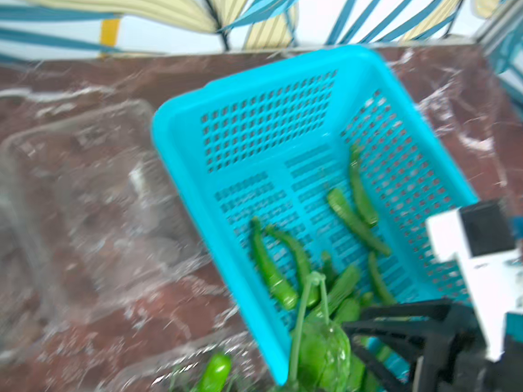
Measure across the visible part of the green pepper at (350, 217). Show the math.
Real size ≈ 9.6 cm
Edge pixels: (329, 192), (381, 253)
Size in pixels = √((381 - 329)² + (253 - 192)²) = 80 px
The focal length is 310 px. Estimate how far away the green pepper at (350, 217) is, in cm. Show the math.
Depth = focal length × real size / size in pixels = 310 × 9.6 / 80 = 37.2 cm
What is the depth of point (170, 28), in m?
0.40
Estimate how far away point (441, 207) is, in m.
0.34
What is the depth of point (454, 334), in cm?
20.6
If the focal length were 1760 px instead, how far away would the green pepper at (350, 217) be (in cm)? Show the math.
Depth = focal length × real size / size in pixels = 1760 × 9.6 / 80 = 211.2 cm
